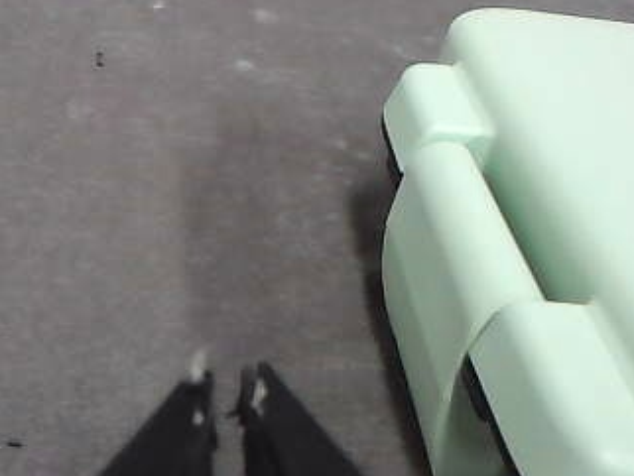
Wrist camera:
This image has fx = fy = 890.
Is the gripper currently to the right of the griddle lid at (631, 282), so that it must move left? No
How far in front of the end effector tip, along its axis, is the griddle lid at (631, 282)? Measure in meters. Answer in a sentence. In the gripper's forward direction, the gap from the tips to the griddle lid at (631, 282) measures 0.083 m.
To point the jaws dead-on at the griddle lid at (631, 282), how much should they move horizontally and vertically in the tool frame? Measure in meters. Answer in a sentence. Aligning the claw with the griddle lid at (631, 282) in the end effector's frame takes 0.092 m to the right and 0.024 m down.
